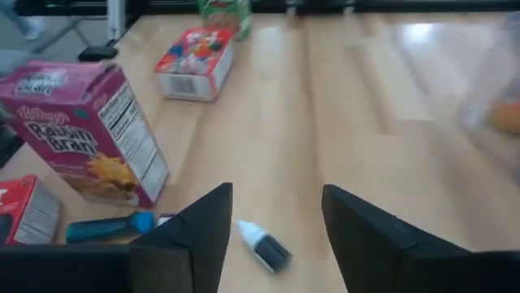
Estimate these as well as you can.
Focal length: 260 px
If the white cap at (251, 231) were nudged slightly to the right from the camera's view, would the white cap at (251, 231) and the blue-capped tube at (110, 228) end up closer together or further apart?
further apart
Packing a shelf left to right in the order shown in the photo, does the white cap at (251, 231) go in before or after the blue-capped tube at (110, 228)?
after
